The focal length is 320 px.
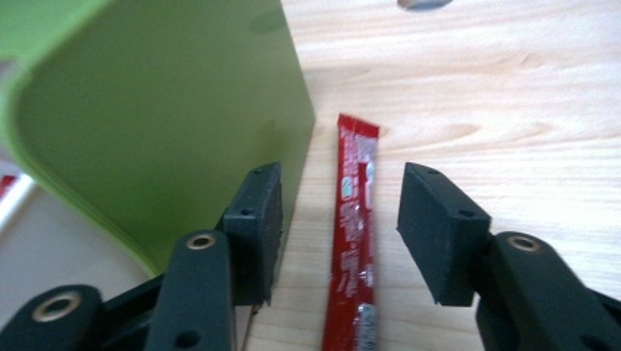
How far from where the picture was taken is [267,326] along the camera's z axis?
143 mm

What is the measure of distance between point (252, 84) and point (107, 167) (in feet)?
0.242

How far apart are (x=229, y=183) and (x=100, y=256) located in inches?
1.49

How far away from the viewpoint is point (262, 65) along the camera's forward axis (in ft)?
0.452

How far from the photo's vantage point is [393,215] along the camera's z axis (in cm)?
16.2

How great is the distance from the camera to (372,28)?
272 mm

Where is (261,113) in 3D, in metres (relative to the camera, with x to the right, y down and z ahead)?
(-0.021, -0.027, 0.138)

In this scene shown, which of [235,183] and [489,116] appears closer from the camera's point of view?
[235,183]

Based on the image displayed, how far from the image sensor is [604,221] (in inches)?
5.38

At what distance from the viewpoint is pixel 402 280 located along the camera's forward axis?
142 millimetres

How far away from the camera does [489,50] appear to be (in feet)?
0.718

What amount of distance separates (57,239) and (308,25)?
290mm

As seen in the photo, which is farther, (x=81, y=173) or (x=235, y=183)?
(x=235, y=183)

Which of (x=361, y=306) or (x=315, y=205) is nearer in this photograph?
(x=361, y=306)

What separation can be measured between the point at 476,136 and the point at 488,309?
0.445 ft

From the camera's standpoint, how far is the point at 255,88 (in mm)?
132

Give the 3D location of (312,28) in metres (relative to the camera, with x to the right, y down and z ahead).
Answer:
(0.003, -0.138, 0.297)

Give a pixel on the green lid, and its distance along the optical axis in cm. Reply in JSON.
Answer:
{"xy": [167, 116], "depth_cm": 8.4}
